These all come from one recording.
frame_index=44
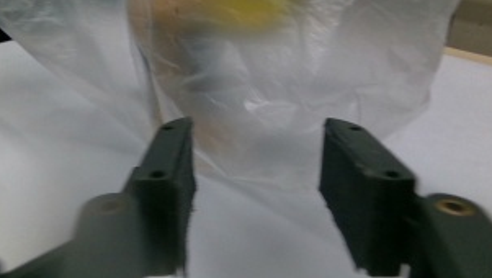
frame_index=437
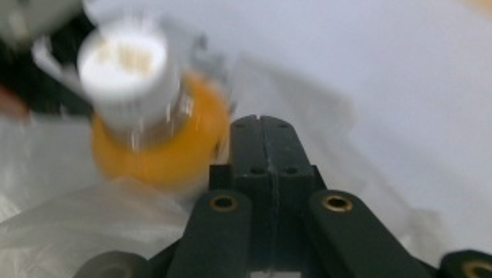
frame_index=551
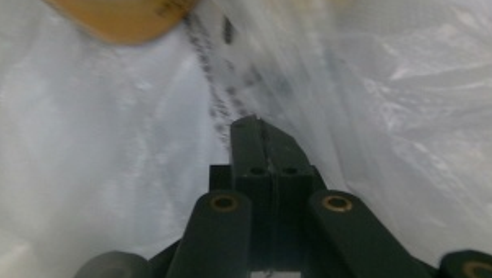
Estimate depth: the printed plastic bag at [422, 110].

140 millimeters

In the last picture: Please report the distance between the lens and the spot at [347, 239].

62 millimeters

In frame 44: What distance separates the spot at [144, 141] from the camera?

308 millimeters

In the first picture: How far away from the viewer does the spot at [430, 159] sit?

287 millimeters

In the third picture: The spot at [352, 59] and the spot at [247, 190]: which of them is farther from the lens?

the spot at [352, 59]

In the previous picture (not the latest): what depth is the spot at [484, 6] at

304 millimeters

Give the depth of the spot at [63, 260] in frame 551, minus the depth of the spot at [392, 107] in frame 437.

-128 millimeters

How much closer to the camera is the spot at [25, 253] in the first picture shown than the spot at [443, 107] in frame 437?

43 millimeters

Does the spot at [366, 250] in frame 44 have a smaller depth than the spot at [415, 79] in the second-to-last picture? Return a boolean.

true

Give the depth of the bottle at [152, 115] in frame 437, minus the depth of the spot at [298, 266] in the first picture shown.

-71 millimeters

